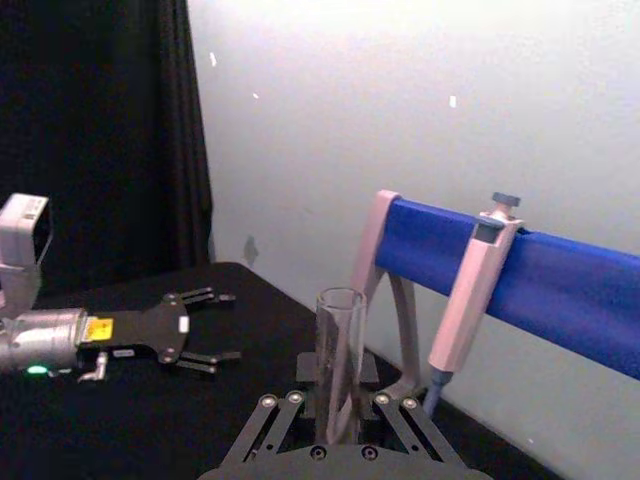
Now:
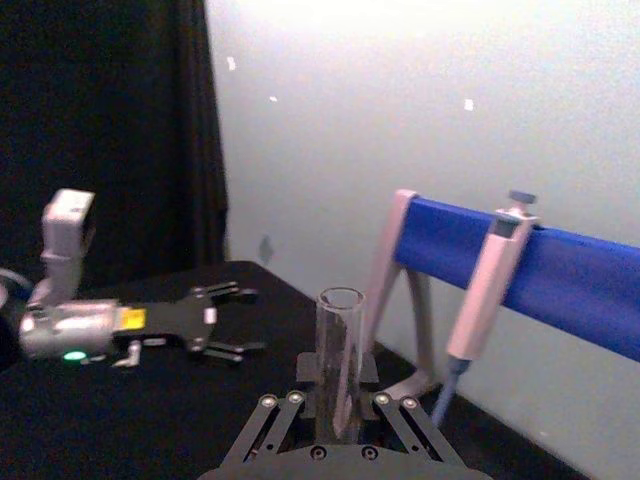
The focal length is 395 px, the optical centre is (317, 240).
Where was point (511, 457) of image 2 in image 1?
[497, 468]
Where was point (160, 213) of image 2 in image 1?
[141, 214]
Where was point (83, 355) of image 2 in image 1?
[45, 369]
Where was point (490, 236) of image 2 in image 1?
[472, 241]
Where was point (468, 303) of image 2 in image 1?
[451, 310]
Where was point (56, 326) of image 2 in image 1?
[16, 339]
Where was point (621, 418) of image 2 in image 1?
[609, 428]
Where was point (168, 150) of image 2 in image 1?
[148, 149]
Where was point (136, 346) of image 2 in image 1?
[103, 358]
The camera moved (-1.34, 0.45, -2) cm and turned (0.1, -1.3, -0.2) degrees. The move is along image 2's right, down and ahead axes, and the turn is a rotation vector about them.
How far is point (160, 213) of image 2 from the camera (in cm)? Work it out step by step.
Same point in image 1: (141, 214)
Lens distortion: small
Without the rotation = (141, 214) rotated by (-0.1, 1.3, 0.2) degrees = (152, 214)
Disparity in x = 152 - 160 = -8 px, too small to triangulate
Depth by eye ~ 97.5 cm
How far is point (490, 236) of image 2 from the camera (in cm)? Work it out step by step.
Same point in image 1: (472, 241)
Lens distortion: small
Without the rotation = (472, 241) rotated by (-0.1, 1.3, 0.2) degrees = (482, 242)
Disparity in x = 482 - 490 = -8 px, too small to triangulate
Depth by eye ~ 29.3 cm
